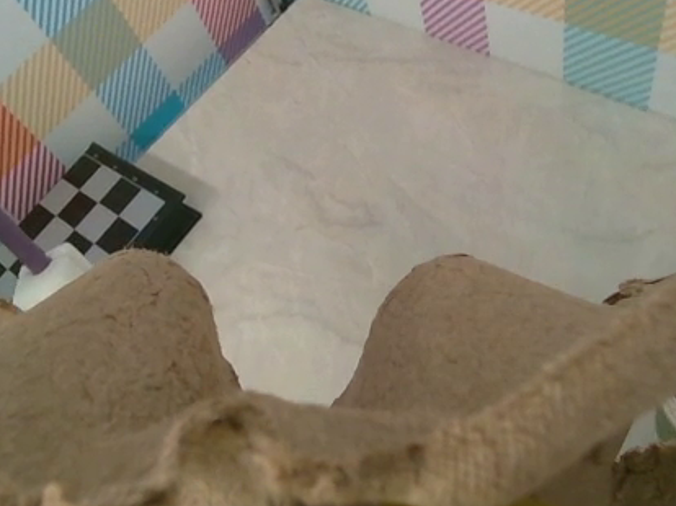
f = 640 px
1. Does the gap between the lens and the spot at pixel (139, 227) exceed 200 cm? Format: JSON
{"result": false}
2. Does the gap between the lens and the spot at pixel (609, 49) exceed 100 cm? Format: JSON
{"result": false}
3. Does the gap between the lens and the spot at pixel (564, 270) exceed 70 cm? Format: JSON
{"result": false}
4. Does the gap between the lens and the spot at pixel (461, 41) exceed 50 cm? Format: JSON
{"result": true}
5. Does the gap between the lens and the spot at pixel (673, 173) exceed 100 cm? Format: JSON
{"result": false}
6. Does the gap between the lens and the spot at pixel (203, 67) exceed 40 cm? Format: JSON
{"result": true}
